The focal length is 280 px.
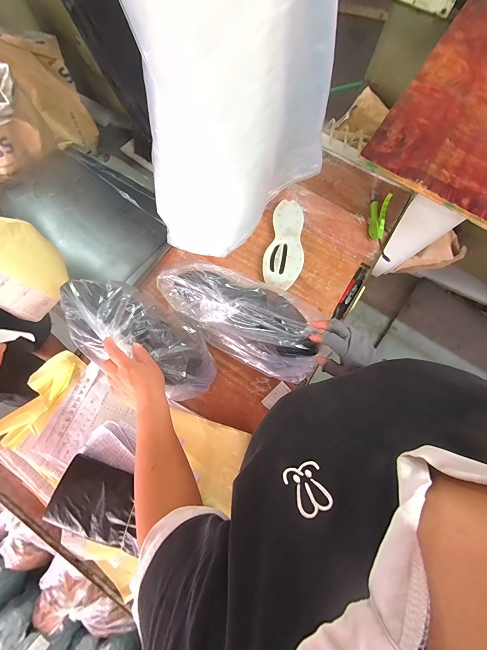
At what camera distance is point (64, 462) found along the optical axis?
589 mm

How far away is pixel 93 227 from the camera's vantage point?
4.072 ft

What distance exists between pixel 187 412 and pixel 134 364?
0.233m

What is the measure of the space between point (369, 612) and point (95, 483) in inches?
22.12

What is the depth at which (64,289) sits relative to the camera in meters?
0.513

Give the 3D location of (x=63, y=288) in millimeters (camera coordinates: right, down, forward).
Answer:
(-329, -66, 516)

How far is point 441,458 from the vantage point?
0.192 metres

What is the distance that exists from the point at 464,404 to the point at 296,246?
0.594 metres

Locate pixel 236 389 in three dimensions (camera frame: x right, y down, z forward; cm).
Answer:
(-1.6, 15.2, 65.9)

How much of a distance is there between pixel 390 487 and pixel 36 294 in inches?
31.46

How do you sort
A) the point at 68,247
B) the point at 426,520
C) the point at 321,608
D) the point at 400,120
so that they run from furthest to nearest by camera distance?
1. the point at 68,247
2. the point at 400,120
3. the point at 426,520
4. the point at 321,608

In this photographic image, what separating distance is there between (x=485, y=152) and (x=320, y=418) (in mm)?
746

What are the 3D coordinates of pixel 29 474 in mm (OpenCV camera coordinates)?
(-445, 312, 587)

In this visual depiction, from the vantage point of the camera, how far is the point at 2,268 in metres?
0.627

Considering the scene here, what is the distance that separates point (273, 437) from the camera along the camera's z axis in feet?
0.865

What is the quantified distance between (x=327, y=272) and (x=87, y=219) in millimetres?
1091

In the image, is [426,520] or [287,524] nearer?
[426,520]

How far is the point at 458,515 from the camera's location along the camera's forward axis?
169mm

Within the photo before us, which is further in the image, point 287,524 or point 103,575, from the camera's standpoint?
point 103,575

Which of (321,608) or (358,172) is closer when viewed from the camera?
(321,608)

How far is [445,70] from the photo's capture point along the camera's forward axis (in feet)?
2.260

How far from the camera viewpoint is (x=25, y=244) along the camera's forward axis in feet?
2.257

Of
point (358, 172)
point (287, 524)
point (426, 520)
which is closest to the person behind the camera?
point (426, 520)
